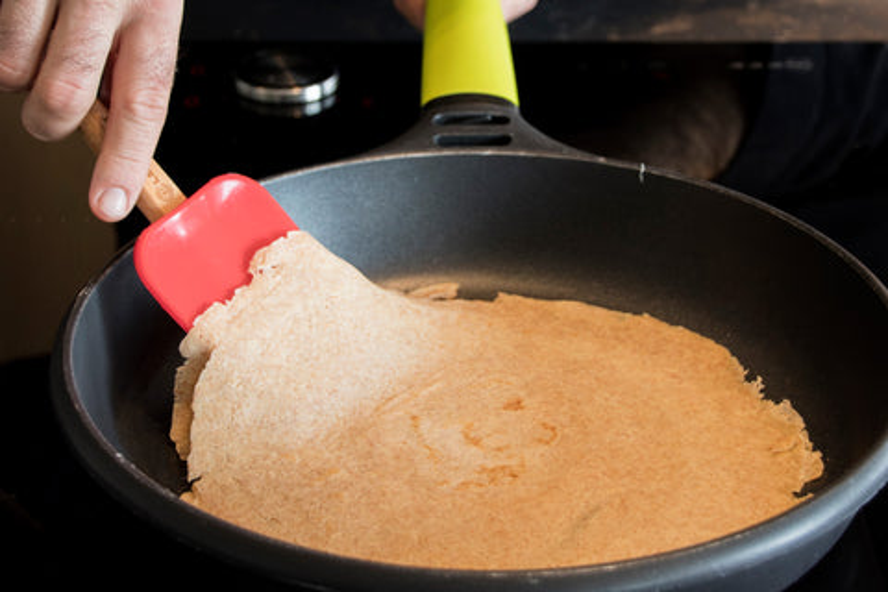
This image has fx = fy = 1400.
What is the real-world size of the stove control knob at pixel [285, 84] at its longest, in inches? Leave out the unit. 1.9
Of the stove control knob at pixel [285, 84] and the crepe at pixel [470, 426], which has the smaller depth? crepe
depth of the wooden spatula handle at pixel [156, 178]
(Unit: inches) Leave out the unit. 19.8
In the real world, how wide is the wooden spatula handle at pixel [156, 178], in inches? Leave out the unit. 0.6
